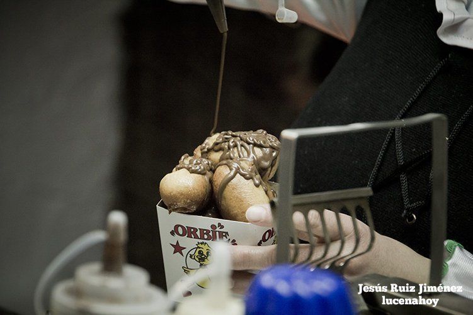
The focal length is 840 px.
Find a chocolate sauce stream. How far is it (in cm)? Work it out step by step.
Position in the image: (219, 83)
Edges: (211, 134), (225, 31)
Span in pixels = sqrt((225 - 211)^2 + (134 - 31)^2) = 104 px
Actual span: about 10.6 cm
Distance from the camera = focal length * actual span / span in pixels = 840 * 10.6 / 104 = 85.6 cm
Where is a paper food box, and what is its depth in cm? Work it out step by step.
Position in the image: (200, 241)
Edges: (161, 247), (273, 229)
Span in pixels = sqrt((273 - 161)^2 + (247 - 229)^2) = 113 px
Actual span: about 10.2 cm
Distance from the camera = focal length * actual span / span in pixels = 840 * 10.2 / 113 = 75.8 cm
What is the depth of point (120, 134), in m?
0.934
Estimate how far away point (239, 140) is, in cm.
80.4
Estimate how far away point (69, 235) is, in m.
0.886
